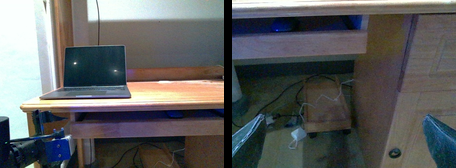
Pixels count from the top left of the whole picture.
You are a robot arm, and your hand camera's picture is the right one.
| nearer the camera, the point at (236, 11) or the cabinet door near (433, 106) | The point at (236, 11). |
| nearer the camera, the low wooden trolley near (324, 111) or the point at (322, 43) | The point at (322, 43). |
| nearer the camera, the point at (381, 128) or the point at (243, 39) | The point at (243, 39). |
| nearer the camera, the point at (434, 78) or the point at (253, 45) | The point at (253, 45). |
